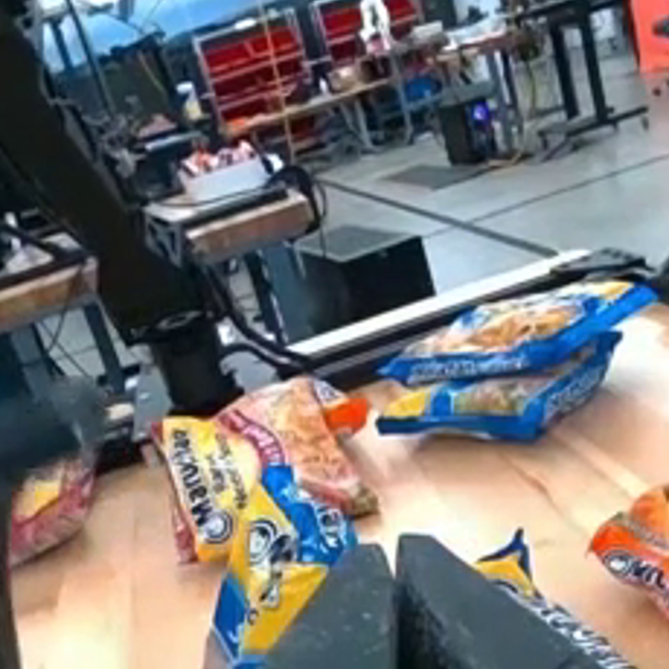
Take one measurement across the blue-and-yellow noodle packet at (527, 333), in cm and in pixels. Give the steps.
Physical span ≈ 17.0 cm
Opposite edges: (383, 366), (644, 307)
Span in pixels = √((644 − 383)² + (366 − 307)²) = 268 px
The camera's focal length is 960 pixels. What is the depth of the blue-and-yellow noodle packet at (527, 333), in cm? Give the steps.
Distance from the camera = focal length × physical span ÷ span in pixels = 960 × 17.0 ÷ 268 = 60.9 cm
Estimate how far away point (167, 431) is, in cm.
59.6
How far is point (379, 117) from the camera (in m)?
5.279
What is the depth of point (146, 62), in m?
3.873
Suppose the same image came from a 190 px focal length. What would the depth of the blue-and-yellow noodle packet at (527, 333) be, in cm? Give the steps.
Distance from the camera = focal length × physical span ÷ span in pixels = 190 × 17.0 ÷ 268 = 12.1 cm
